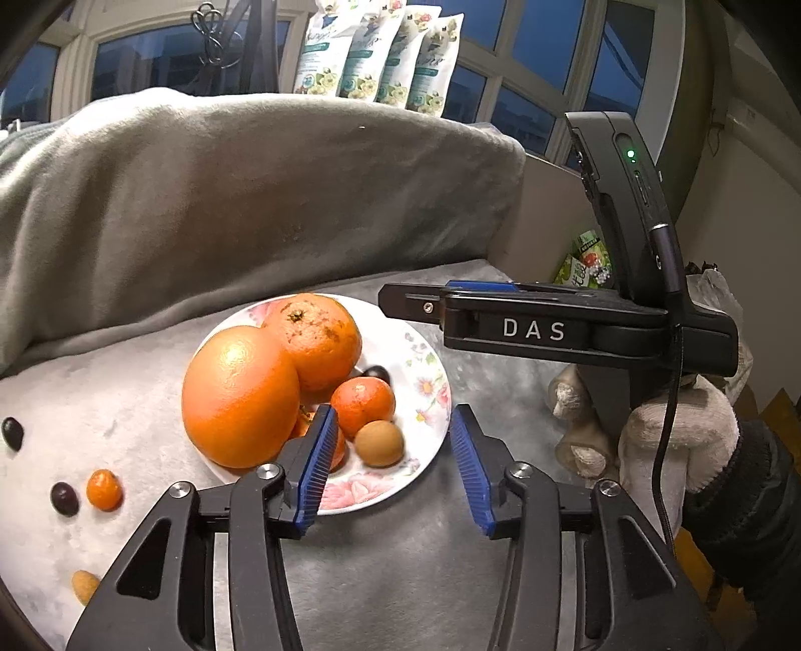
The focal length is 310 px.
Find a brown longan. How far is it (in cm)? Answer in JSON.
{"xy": [379, 443], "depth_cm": 15.5}
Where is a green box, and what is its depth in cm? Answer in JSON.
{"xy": [588, 259], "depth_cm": 61.1}
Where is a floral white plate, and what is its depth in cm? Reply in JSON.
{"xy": [426, 381], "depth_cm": 21.7}
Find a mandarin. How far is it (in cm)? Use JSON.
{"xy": [363, 403], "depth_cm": 17.5}
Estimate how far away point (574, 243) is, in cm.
63.7
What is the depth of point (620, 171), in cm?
7.9
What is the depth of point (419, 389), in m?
0.214
